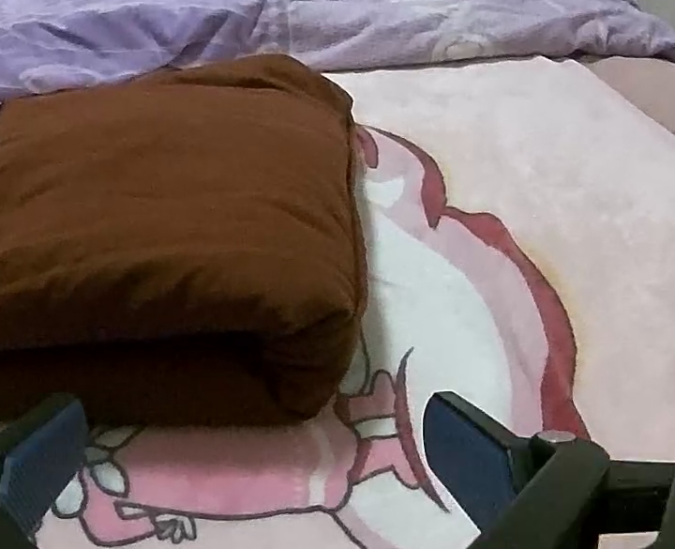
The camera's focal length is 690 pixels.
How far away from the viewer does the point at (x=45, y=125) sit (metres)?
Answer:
0.354 m or so.
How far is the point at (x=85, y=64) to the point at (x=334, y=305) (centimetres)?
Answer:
I get 55.7 cm.
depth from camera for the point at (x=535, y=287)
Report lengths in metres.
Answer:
The depth is 0.419 m.
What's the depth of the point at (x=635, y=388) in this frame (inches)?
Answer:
Looks like 13.6 in.
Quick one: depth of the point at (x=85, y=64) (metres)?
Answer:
Estimated at 0.721 m.
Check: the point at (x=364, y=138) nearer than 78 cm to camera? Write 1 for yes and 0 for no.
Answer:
1
